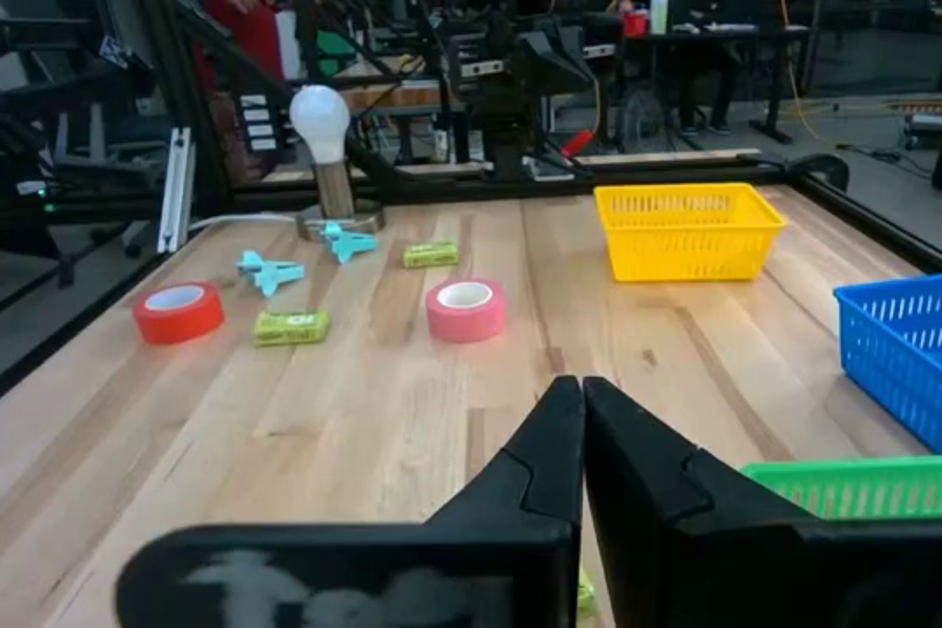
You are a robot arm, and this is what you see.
- Where's the small yellow-green box seen at <279, 328> relative to the claw, left or right?
- left
- Where's the red tape roll seen at <178, 313> relative to the claw, left or right?
- left
